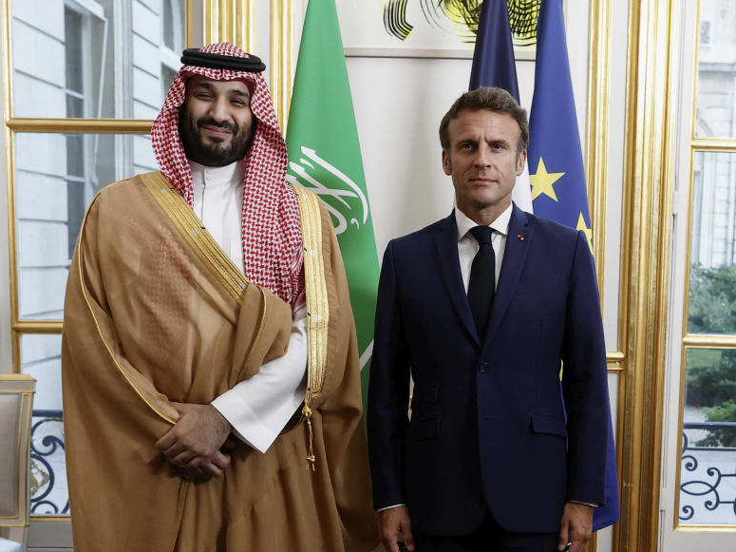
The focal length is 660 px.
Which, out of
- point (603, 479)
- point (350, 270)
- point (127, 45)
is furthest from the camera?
point (127, 45)

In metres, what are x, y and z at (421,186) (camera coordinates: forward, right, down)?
(2.36, 0.19, -0.32)

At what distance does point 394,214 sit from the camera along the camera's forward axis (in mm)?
2363

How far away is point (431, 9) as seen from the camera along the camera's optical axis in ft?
7.74

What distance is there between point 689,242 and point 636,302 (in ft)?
1.15

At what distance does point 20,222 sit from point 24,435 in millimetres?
794

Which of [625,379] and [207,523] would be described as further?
[625,379]

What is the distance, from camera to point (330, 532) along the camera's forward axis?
1.70 m

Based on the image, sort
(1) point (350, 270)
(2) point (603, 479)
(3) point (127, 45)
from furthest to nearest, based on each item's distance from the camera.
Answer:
(3) point (127, 45) → (1) point (350, 270) → (2) point (603, 479)

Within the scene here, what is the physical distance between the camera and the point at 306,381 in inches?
64.8

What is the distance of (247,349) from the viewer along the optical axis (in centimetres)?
156

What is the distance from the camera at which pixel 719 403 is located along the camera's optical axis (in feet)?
8.50

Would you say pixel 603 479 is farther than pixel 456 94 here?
No

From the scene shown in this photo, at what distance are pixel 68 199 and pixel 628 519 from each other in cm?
239

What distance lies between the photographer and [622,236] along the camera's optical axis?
7.93ft

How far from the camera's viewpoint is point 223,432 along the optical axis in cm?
153

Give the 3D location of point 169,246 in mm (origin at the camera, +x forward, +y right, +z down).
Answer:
(1595, -479, -71)

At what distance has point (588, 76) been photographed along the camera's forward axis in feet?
7.81

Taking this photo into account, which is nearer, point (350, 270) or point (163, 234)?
point (163, 234)

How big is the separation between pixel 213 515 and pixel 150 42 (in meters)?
1.74

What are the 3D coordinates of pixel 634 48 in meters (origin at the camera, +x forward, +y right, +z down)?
(2.39, 0.95, -0.81)

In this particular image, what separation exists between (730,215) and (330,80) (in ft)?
5.29

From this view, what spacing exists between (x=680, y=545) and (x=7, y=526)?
245cm
